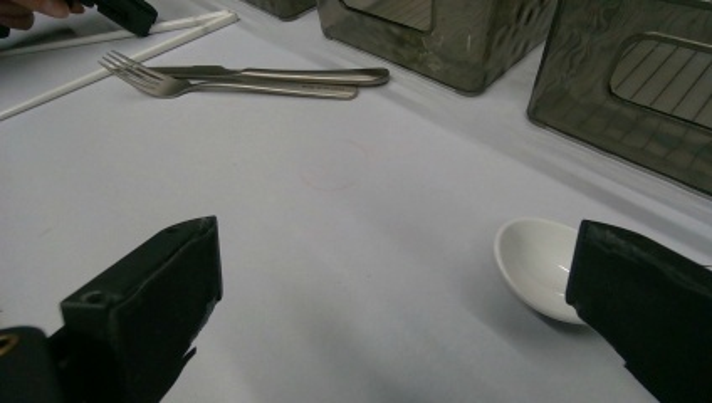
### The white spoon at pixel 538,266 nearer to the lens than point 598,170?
yes

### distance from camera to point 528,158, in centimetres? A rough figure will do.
19

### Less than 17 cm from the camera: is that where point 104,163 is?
no

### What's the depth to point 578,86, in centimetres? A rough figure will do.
18

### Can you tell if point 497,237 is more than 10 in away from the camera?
no

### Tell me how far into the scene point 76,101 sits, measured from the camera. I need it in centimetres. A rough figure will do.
28

